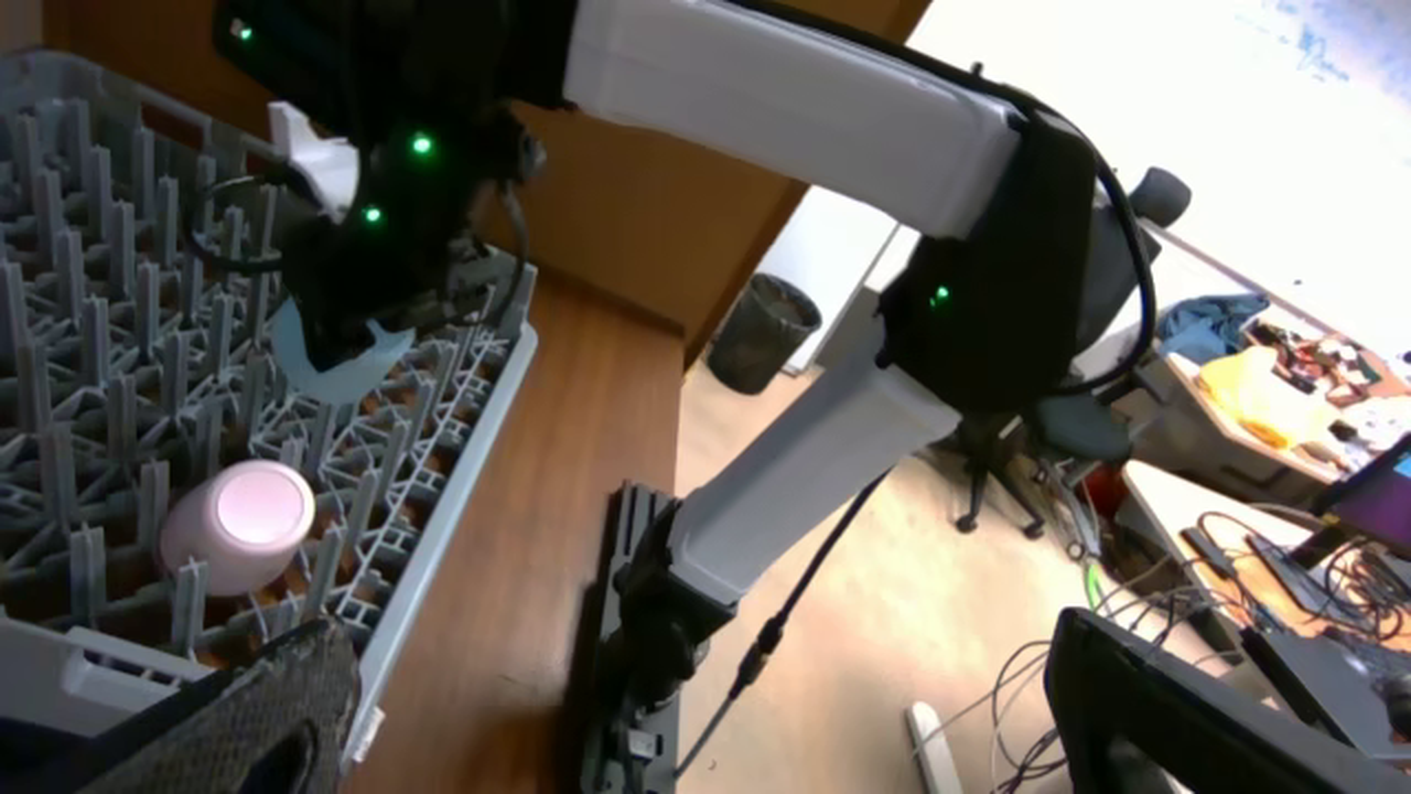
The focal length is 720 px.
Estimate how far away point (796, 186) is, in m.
0.86
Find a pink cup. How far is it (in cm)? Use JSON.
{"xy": [237, 526], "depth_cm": 39.6}
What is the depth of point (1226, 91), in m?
2.45
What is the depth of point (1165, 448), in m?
2.92
